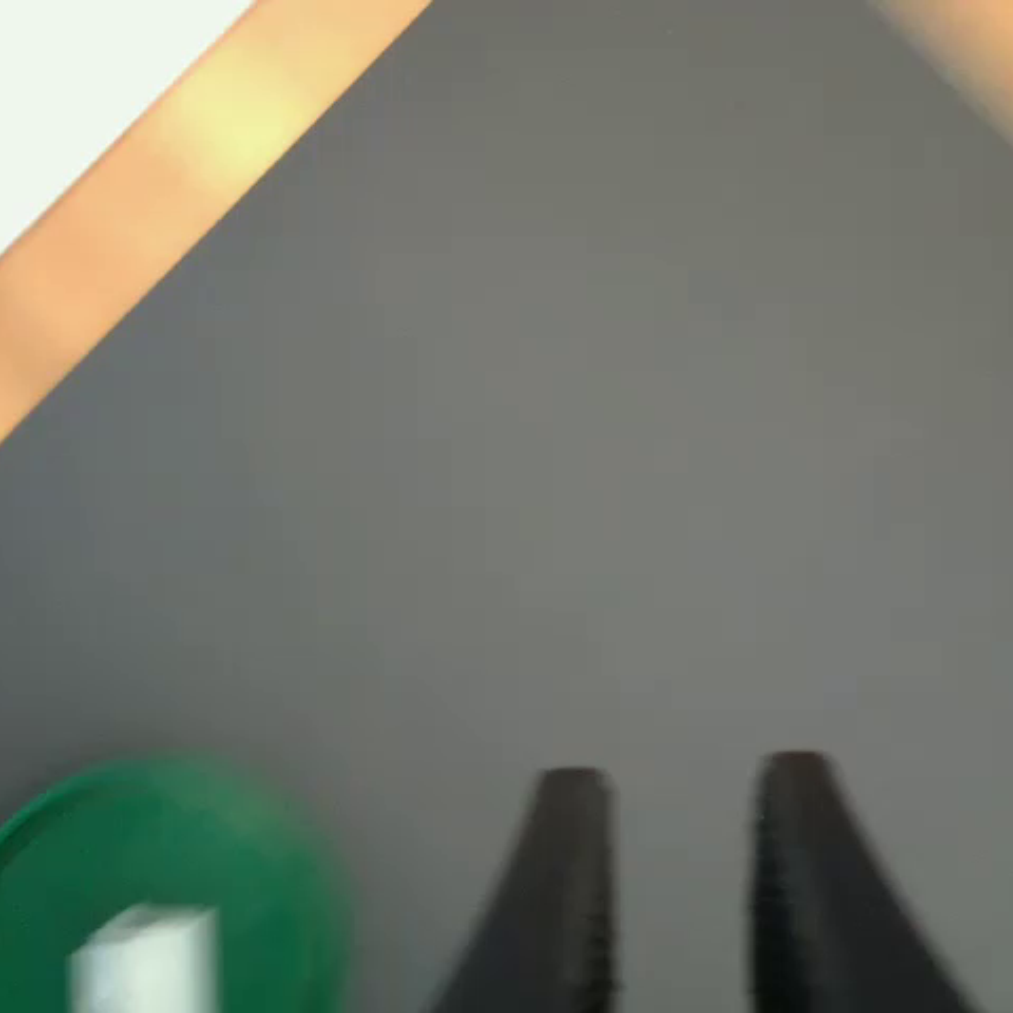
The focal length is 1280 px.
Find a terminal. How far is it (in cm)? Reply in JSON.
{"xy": [144, 952], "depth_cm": 27.0}
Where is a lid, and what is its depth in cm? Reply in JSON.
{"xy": [62, 853], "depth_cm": 28.3}
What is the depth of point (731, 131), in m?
0.316
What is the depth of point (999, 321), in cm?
32.2
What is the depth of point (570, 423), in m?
0.308
